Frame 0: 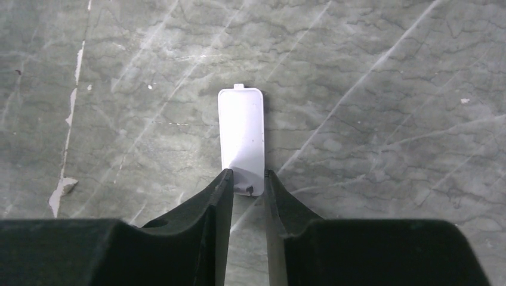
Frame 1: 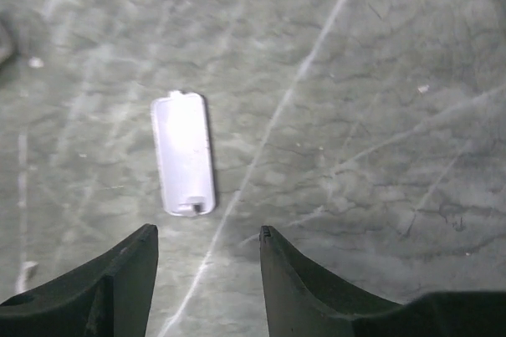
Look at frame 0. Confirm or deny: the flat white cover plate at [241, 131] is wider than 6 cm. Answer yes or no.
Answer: No.
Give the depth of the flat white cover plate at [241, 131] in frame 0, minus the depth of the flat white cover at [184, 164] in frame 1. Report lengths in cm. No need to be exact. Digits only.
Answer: -4
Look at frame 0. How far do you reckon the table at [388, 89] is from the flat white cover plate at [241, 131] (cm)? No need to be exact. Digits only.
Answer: 8
